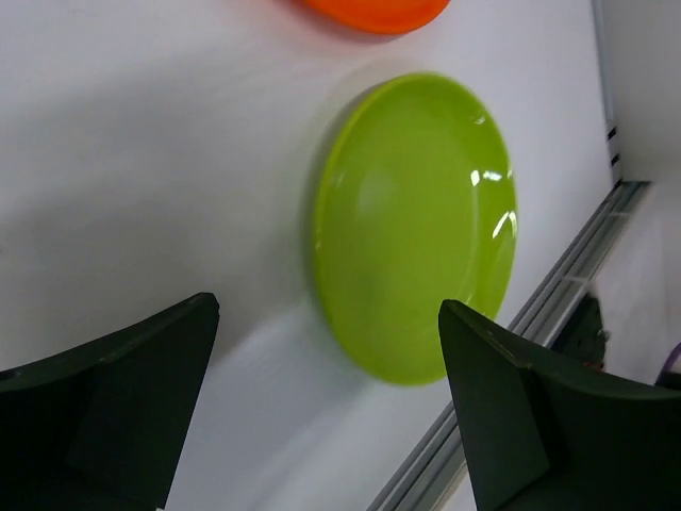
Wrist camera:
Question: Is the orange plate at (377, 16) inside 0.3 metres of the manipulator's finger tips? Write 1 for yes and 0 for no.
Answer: 1

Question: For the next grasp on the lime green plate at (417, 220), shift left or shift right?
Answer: right

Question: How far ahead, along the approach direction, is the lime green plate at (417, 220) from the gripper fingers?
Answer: 7.0 centimetres

